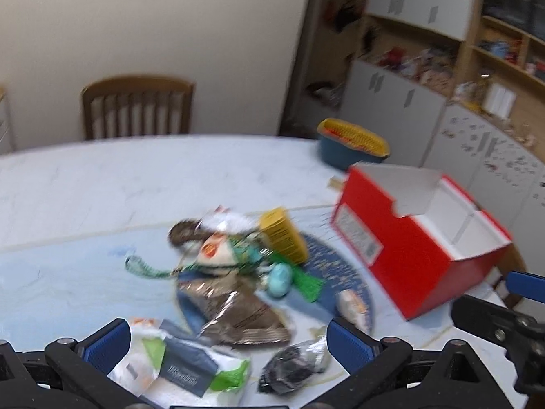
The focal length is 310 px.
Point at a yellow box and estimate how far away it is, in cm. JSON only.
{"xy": [282, 234], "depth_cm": 35.7}
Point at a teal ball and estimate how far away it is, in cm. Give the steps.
Position in the image: (278, 284)
Endpoints: (275, 297), (283, 263)
Span in the image = sqrt((283 - 275)**2 + (297 - 263)**2) = 35 px
True span ~ 4.0 cm
Distance = focal length * true span / span in the image = 310 * 4.0 / 35 = 35.4 cm
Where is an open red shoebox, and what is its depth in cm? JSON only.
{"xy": [416, 237], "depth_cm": 32.1}
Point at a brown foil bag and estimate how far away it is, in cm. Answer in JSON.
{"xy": [238, 315], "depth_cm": 28.1}
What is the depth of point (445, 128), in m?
1.64
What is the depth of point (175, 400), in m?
0.22
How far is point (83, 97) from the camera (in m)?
0.94
